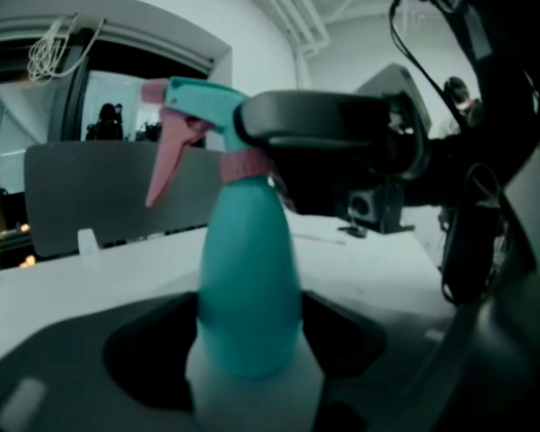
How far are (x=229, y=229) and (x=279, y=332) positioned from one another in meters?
0.060

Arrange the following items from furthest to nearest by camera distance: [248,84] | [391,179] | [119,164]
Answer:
[248,84]
[119,164]
[391,179]

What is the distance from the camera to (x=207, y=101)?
0.244ft

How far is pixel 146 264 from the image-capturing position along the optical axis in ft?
0.701

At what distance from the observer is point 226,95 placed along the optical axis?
2.91 inches

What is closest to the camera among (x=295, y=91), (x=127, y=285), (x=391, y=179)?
(x=295, y=91)

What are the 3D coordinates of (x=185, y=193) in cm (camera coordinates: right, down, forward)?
(-23.1, -6.4, 38.3)

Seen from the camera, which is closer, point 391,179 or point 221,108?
point 221,108

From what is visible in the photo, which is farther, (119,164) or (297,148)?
(119,164)

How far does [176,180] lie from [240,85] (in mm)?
760

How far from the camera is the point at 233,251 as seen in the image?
0.070 m

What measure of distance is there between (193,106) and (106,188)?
1.102 feet

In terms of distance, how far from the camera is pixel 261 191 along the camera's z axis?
0.263 ft

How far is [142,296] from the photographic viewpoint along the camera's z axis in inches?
5.50

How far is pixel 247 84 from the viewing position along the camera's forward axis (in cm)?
77.2

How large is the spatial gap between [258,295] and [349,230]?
0.436 meters

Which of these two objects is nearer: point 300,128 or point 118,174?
point 300,128

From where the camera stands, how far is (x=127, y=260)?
215 mm

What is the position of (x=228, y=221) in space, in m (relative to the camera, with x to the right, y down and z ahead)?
(-0.020, 0.003, 0.073)

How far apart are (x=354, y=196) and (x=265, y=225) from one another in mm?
94

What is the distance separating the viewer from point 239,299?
6.7cm

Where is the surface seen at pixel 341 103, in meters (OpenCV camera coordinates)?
(0.038, -0.058, 0.068)
